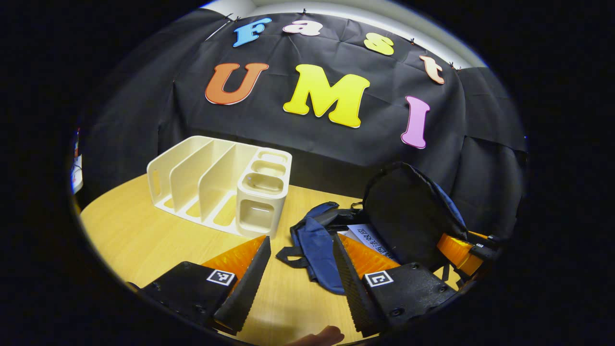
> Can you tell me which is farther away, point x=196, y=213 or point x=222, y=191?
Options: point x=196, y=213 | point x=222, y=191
point x=222, y=191
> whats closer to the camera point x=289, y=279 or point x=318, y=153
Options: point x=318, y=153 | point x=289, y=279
point x=289, y=279
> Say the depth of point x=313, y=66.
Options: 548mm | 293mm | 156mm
548mm
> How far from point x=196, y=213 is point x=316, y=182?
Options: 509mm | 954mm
509mm
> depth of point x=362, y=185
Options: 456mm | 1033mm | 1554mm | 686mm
686mm
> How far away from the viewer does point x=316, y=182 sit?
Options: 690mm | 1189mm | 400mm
690mm
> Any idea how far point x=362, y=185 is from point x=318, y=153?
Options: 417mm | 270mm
270mm
